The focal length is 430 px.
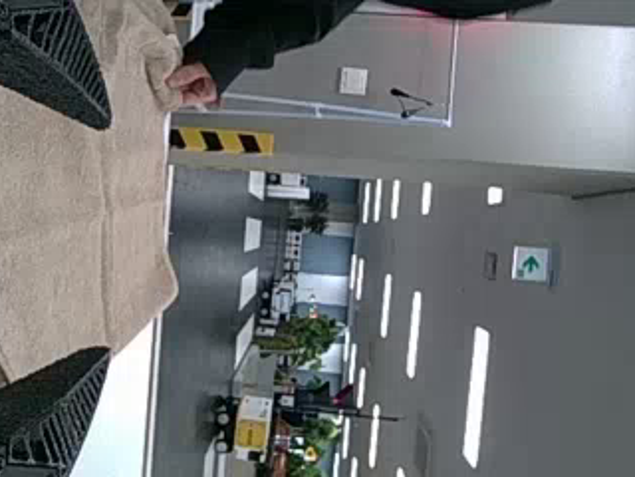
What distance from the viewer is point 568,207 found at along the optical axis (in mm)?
2977

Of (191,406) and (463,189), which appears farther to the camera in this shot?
(463,189)

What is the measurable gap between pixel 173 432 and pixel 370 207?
4.332 metres

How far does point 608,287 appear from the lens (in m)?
2.550

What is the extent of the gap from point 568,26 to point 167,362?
3.421 metres

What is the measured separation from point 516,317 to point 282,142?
8.301 feet

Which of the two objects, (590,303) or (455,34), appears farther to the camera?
(590,303)

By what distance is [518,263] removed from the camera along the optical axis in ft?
10.031

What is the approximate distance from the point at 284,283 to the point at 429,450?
3.057 meters

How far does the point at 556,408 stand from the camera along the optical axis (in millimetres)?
2925

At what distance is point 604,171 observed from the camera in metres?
2.112

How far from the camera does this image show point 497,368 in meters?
3.818

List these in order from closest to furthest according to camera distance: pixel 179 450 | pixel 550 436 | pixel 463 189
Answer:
pixel 550 436 → pixel 179 450 → pixel 463 189

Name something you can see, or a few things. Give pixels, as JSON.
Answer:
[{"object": "towel", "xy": [48, 217]}]

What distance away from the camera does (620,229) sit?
249.3 cm

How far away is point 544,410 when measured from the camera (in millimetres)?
3057

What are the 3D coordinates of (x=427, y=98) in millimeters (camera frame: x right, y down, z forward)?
(518, -666, 2085)

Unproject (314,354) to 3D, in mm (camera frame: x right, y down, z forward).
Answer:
(-63, 1833, 6807)
